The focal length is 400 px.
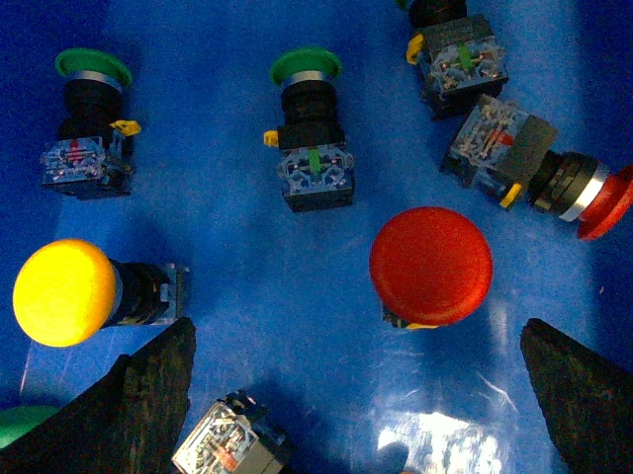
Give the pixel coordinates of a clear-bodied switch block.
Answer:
(231, 448)

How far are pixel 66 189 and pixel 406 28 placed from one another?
20.8 cm

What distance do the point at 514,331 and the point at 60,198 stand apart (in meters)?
0.246

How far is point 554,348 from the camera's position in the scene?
0.086m

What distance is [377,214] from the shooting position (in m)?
0.201

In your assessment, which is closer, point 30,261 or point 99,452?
point 99,452

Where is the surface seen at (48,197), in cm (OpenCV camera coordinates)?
(-14.6, -2.4, 21.3)

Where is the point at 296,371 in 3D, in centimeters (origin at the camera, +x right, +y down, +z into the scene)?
(-1.0, 6.1, 18.4)

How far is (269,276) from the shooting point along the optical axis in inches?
7.78

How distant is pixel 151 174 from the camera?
0.219 m

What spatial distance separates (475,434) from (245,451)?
98 mm

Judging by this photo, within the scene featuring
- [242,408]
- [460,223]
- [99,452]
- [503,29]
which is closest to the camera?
[99,452]

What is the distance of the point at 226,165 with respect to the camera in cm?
21.7

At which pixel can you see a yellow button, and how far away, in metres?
(65,291), 0.130 metres

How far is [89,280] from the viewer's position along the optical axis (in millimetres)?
132

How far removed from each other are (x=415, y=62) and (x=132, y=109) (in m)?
0.165

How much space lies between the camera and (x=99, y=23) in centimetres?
24.7

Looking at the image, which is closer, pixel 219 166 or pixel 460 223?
pixel 460 223

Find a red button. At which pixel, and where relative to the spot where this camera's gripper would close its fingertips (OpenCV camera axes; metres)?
[430, 266], offset (0.025, -0.014, 0.015)

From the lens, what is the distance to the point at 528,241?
19.0 cm
